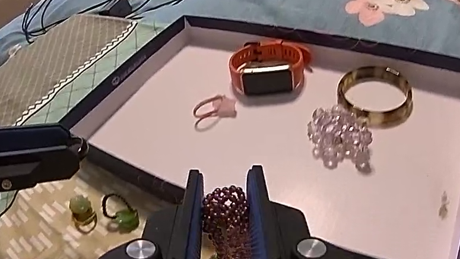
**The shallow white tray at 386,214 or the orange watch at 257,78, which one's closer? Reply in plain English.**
Comparing the orange watch at 257,78 with the shallow white tray at 386,214, the nearer to the camera is the shallow white tray.

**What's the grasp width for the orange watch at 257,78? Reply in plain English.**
The real-world width of the orange watch at 257,78 is close to 67 mm.

